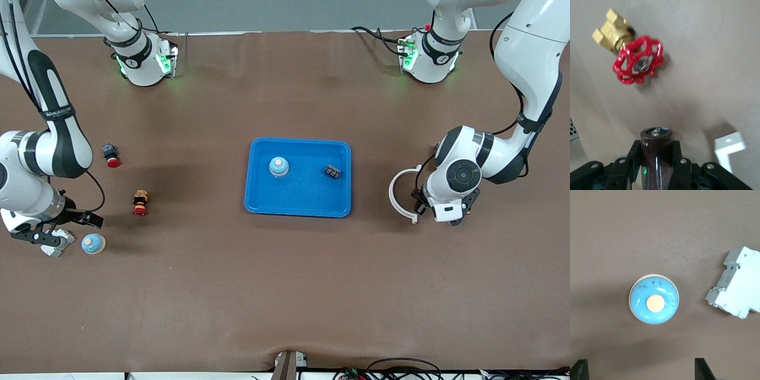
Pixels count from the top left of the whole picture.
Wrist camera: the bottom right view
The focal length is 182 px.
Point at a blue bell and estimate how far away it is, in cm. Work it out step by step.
Location: (654, 300)
Opposite edges: (653, 274), (653, 324)
Span in the image = 324 - 274 = 50 px
Physical span ~ 5.9 cm
Distance from the camera = focal length * physical span / span in the image = 182 * 5.9 / 50 = 21.5 cm
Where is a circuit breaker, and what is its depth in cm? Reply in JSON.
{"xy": [746, 289], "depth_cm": 21.0}
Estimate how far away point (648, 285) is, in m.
0.21
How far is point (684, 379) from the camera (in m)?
0.26
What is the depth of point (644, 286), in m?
0.21
